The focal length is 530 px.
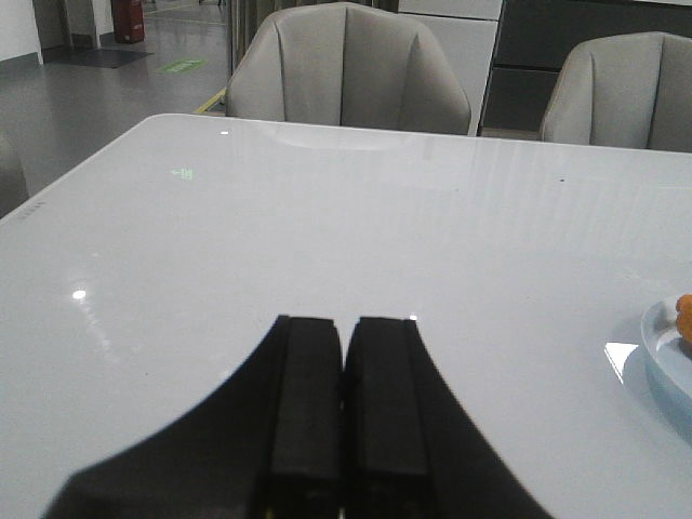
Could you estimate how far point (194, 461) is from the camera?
0.068 m

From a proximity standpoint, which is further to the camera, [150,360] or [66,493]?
[150,360]

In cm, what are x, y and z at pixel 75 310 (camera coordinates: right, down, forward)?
(-20.3, 5.6, 39.8)

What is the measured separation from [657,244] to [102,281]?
1.773 feet

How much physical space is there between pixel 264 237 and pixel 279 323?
0.415 metres

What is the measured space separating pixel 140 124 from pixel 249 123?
6.51 inches

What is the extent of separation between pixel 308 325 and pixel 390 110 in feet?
3.467

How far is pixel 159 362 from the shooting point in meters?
0.354

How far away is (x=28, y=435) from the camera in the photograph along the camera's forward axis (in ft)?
0.969

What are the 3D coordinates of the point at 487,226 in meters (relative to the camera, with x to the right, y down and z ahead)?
(0.152, -0.010, 0.575)

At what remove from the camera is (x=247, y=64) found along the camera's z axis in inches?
41.17

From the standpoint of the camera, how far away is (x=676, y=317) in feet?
1.417

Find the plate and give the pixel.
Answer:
(665,346)

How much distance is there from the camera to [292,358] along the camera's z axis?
3.85 inches

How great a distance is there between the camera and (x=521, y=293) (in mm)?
458

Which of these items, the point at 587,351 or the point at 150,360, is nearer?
the point at 150,360

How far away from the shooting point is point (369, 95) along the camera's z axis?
3.714 ft

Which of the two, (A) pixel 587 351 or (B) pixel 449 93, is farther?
(B) pixel 449 93
